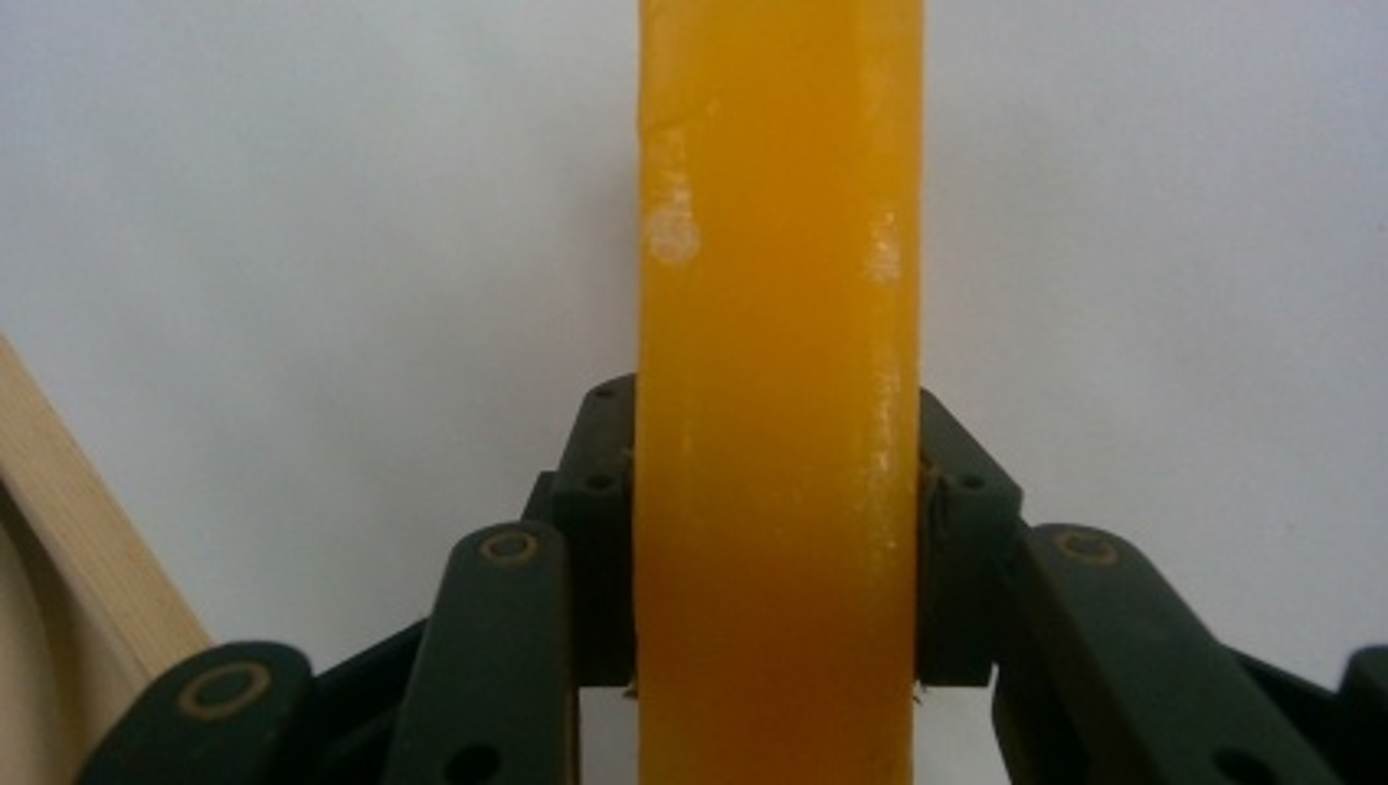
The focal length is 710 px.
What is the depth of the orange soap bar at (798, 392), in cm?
5.7
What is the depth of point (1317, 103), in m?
0.13
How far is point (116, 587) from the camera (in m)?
0.14
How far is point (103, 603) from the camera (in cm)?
14.4
